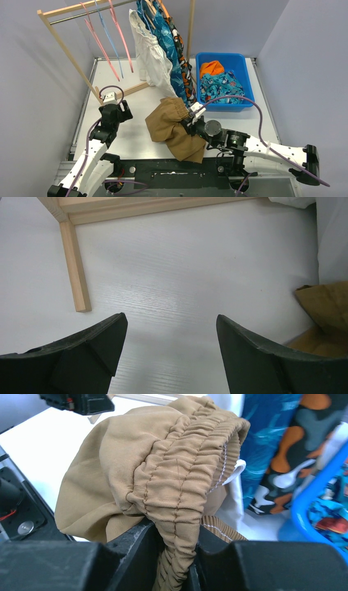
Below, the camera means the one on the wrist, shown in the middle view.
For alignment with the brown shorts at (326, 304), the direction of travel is right.
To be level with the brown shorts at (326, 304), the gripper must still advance 3.0 in.
